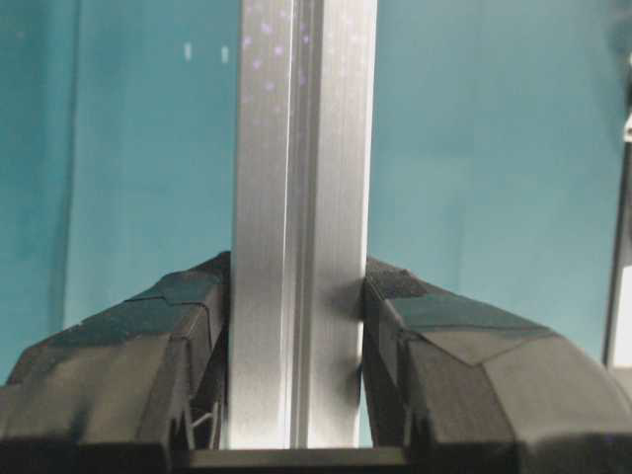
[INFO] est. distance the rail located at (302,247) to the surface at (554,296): 19.1 inches
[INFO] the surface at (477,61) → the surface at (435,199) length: 5.0 inches
